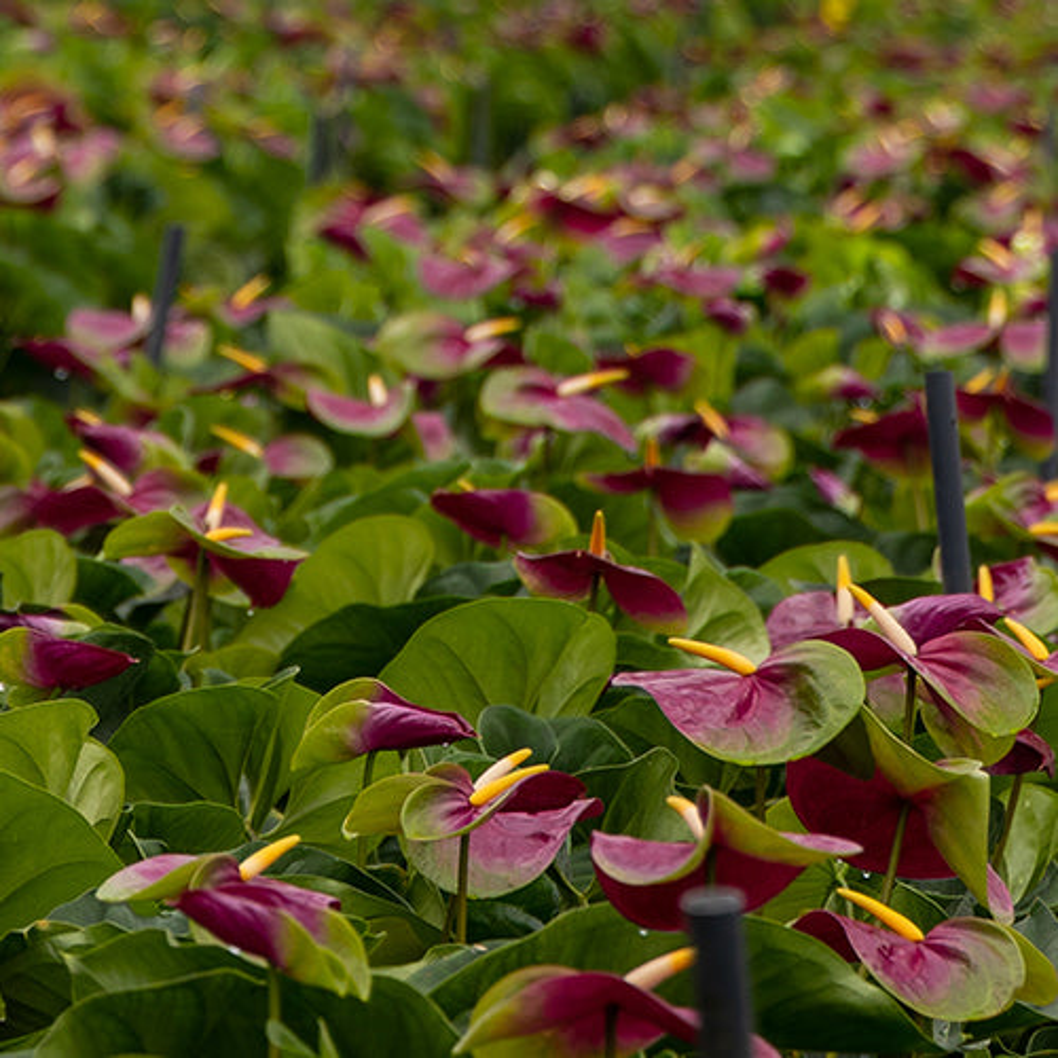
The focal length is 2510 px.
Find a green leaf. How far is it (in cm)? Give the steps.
Pixel: (506, 659)
Edges: (384, 669), (614, 652)
Size in pixels = √((614 - 384)² + (669 - 652)²) = 231 px
True size ≈ 14.8 cm
Depth = focal length · true size / size in pixels = 2510 · 14.8 / 231 = 160.8 cm
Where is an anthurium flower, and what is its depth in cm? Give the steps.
Pixel: (254, 913)
Edges: (132, 864), (367, 961)
Size in pixels = √((367 - 132)² + (961 - 864)²) = 254 px
True size ≈ 12.3 cm
Depth = focal length · true size / size in pixels = 2510 · 12.3 / 254 = 121.5 cm
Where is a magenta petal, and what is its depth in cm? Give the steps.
Pixel: (502, 849)
Edges: (420, 870), (599, 811)
Size in pixels = √((599 - 420)² + (870 - 811)²) = 188 px
True size ≈ 10.2 cm
Depth = focal length · true size / size in pixels = 2510 · 10.2 / 188 = 136.2 cm
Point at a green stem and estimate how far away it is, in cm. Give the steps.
Pixel: (365, 786)
Edges: (360, 866), (371, 750)
Size in pixels = √((371 - 360)² + (866 - 750)²) = 117 px
True size ≈ 6.8 cm
Depth = focal length · true size / size in pixels = 2510 · 6.8 / 117 = 145.9 cm
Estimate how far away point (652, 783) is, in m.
1.462
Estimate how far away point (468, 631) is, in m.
1.593
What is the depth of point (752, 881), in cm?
124.7
